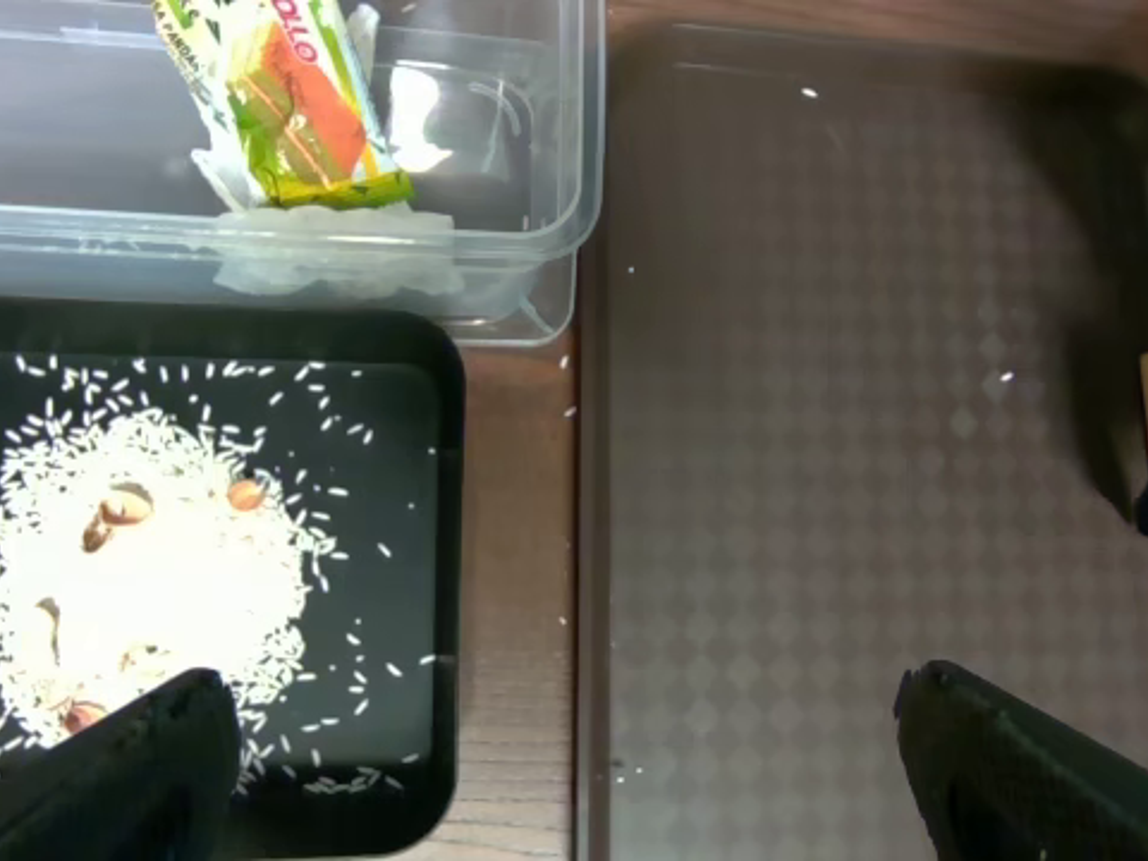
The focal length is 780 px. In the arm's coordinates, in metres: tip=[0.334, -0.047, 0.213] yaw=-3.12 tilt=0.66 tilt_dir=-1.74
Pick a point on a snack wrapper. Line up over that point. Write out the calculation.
Snack wrapper: pixel (283, 99)
Spot straight below the gripper: (478, 619)
Gap right in the picture: about -0.075 m
Gap up in the picture: about 0.174 m
Picture right, in the arm's axes = (cos(yaw), sin(yaw)) = (cos(-3.12), sin(-3.12)) = (-1.000, -0.022)
Picture up, in the arm's axes = (-sin(yaw), cos(yaw)) = (0.022, -1.000)
Move = gap right * picture right + gap up * picture up = -0.075 * (-1.000, -0.022) + 0.174 * (0.022, -1.000) = (0.079, -0.172) m
Target = tip + move = (0.334, -0.047) + (0.079, -0.172) = (0.413, -0.219) m
Distance to move = sqrt(0.079^2 + (-0.172)^2) = 0.189 m
Lined up before moving (within 0.02 m)? 0.189 >= 0.02, so no
